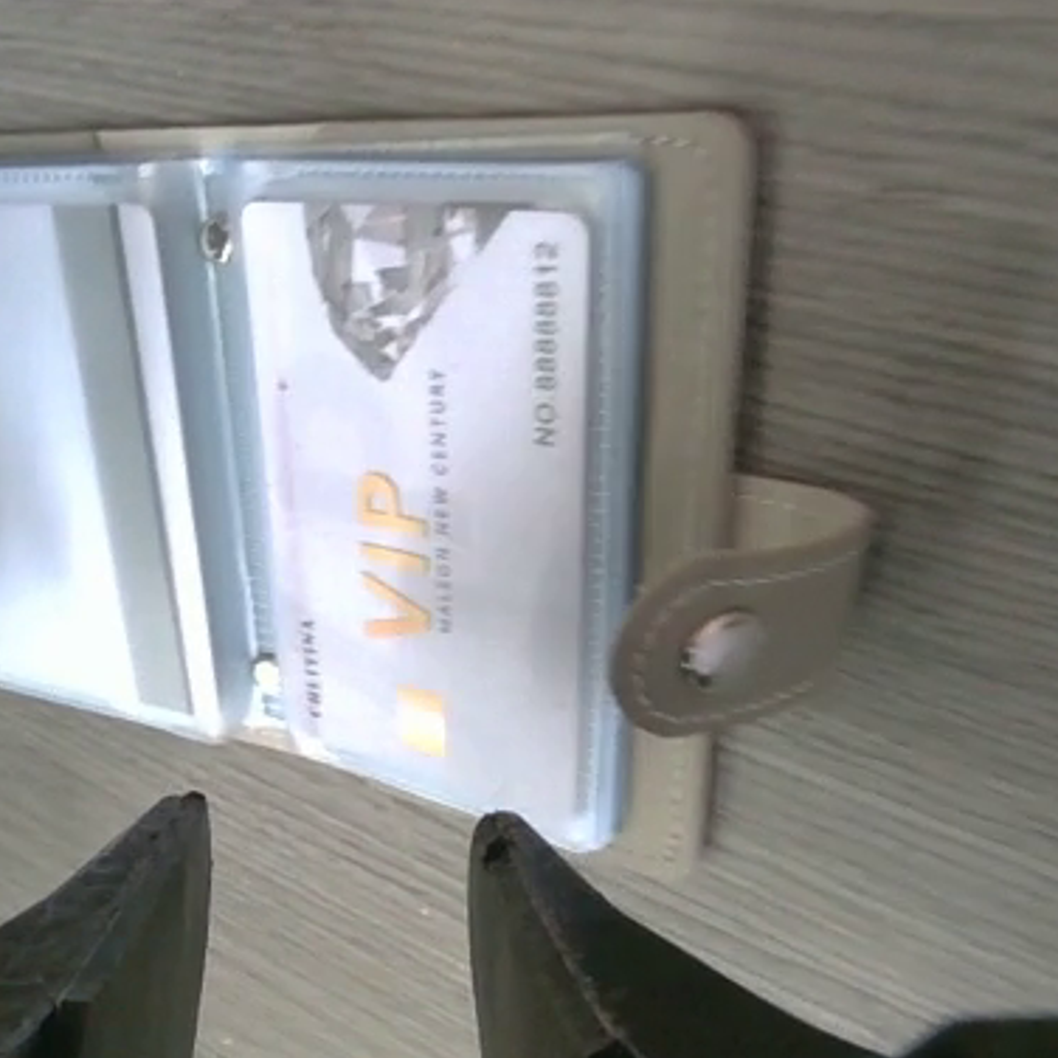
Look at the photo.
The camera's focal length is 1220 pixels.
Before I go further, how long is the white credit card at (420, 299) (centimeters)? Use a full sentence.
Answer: End to end, the white credit card at (420, 299) spans about 8.8 cm.
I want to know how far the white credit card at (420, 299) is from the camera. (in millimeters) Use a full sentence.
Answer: The camera sees the white credit card at (420, 299) at a depth of 156 mm.
